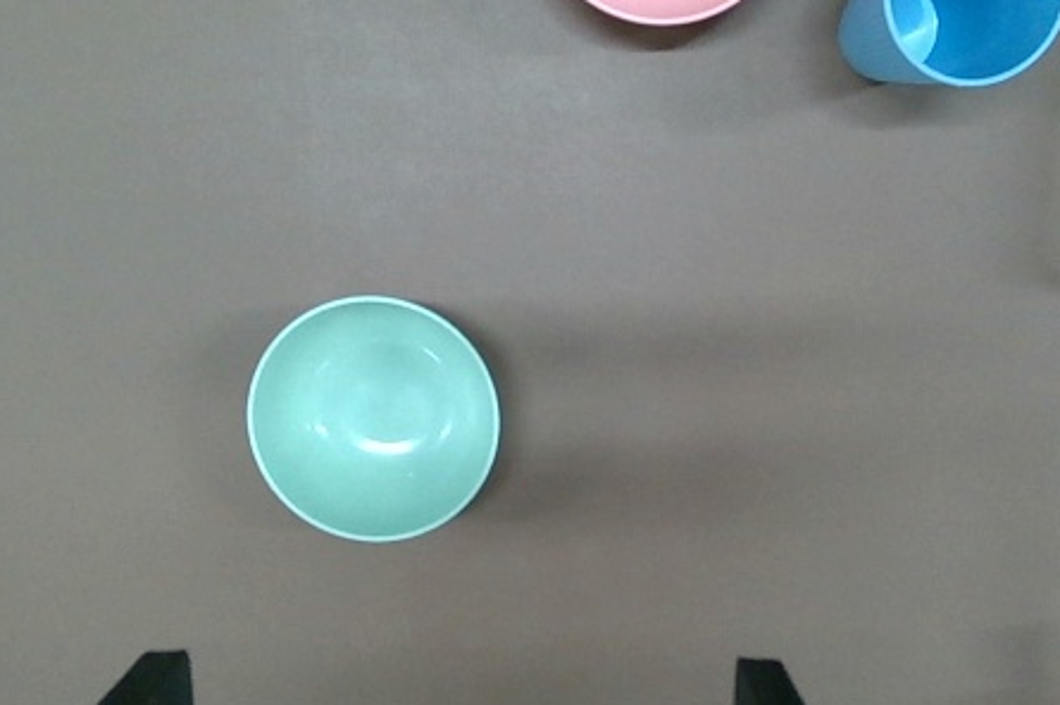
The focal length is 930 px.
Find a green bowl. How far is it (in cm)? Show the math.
Location: (370, 403)
Endpoints: (248, 417), (499, 417)
Size in the image = 499 − 248 = 251 px
True size ≈ 13.7 cm
Distance from the camera = focal length × true size ÷ size in the image = 930 × 13.7 ÷ 251 = 50.8 cm
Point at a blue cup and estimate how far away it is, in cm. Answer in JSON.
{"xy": [963, 5], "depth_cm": 47.7}
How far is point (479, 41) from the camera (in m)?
0.509
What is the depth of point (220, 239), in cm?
52.8
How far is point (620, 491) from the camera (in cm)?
55.0
